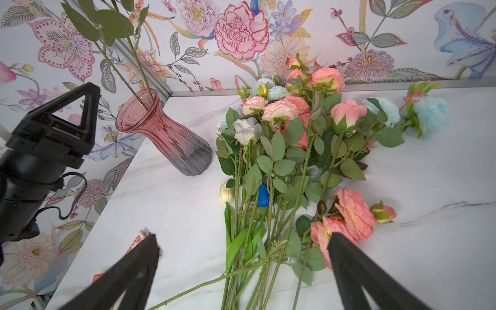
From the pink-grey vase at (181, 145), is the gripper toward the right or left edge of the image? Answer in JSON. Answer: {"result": "right"}
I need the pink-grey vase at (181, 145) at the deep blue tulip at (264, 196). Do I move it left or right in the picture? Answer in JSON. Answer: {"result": "right"}
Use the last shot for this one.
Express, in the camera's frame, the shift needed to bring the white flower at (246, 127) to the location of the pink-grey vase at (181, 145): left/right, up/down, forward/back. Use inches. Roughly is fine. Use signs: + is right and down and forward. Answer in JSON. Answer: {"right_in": -6, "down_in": 1, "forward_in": 1}
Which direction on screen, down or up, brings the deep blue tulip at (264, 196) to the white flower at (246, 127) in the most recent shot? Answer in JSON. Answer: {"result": "up"}
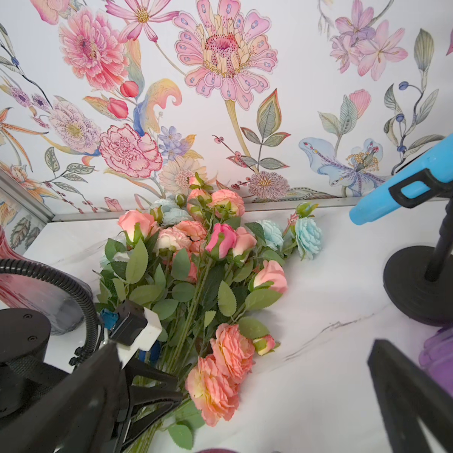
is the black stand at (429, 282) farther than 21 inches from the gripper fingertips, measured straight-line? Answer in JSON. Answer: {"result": false}
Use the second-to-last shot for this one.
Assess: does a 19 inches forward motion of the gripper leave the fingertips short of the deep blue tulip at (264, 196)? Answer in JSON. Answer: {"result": false}
